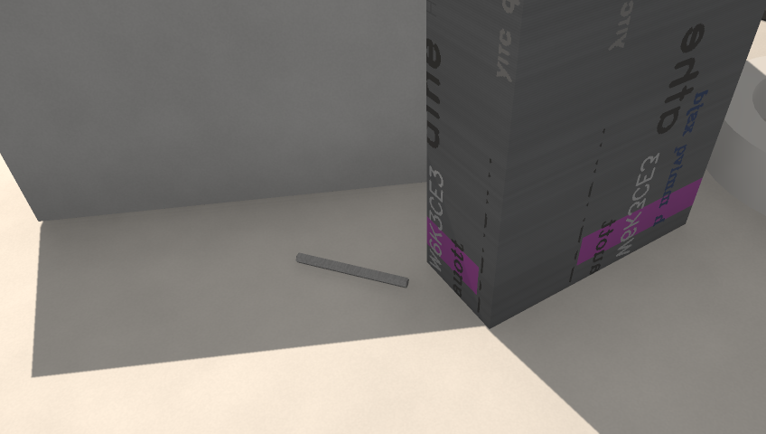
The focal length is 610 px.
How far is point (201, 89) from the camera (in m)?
0.218
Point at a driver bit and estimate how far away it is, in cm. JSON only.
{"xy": [352, 270], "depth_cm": 21.7}
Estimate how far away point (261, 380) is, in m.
0.188
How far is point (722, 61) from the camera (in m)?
0.180
